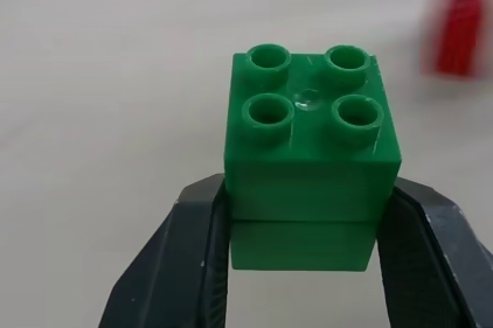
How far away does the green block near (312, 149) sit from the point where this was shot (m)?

0.083 metres

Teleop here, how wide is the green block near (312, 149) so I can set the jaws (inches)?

1.2 inches

